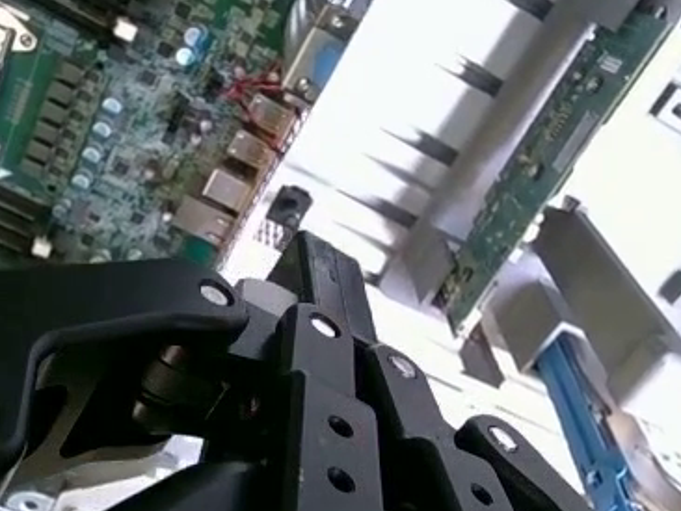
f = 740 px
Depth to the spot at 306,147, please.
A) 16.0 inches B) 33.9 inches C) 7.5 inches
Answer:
C
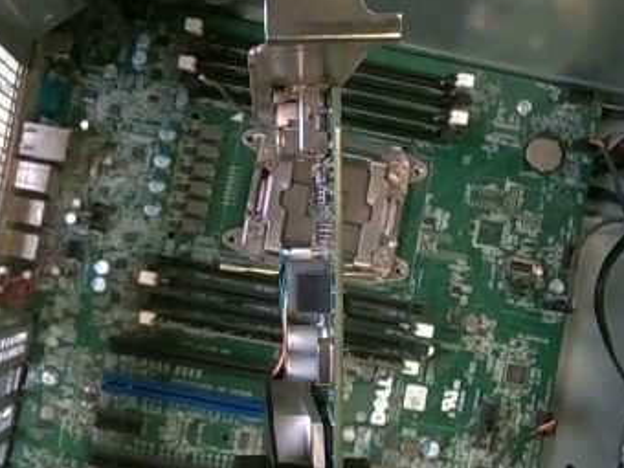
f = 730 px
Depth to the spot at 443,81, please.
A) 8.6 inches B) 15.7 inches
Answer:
B
